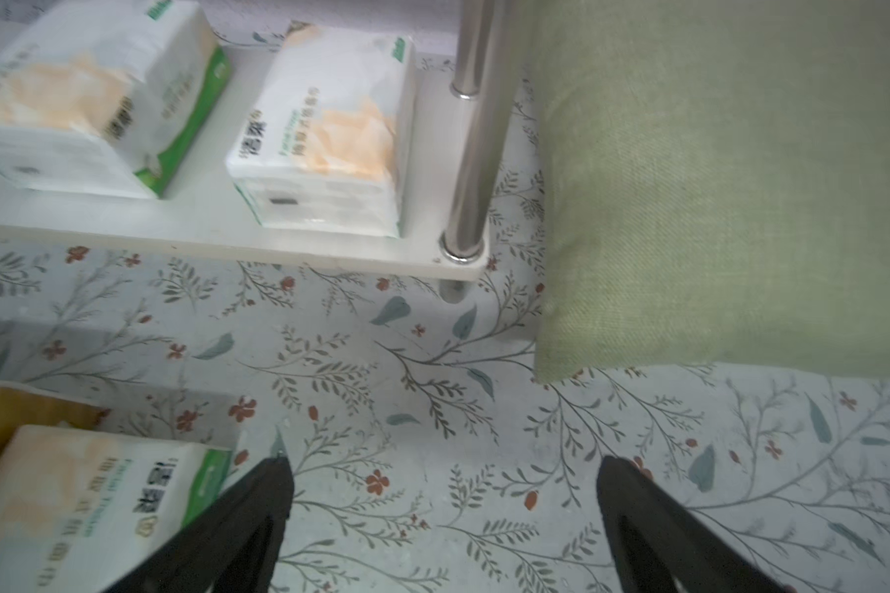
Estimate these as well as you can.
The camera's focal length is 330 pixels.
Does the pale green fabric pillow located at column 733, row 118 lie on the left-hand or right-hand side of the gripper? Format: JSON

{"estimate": "right"}

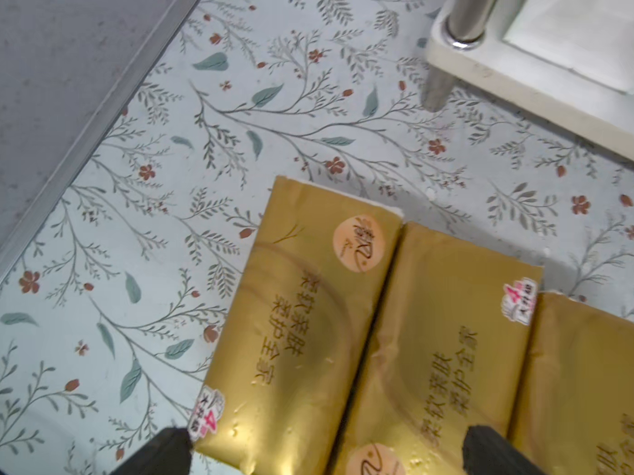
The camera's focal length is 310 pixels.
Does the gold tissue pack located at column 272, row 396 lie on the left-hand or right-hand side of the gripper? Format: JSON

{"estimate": "left"}

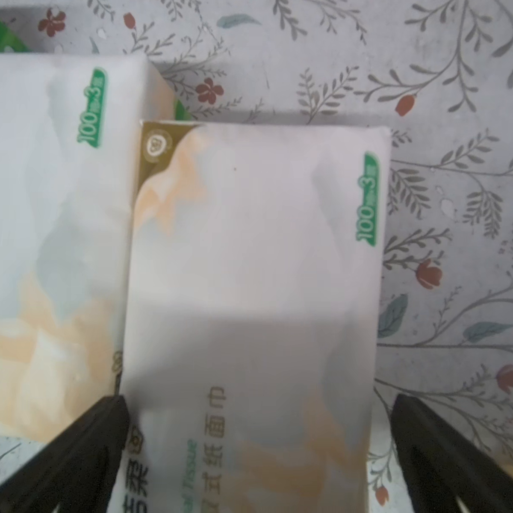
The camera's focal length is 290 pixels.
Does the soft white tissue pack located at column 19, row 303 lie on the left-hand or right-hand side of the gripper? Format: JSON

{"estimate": "left"}

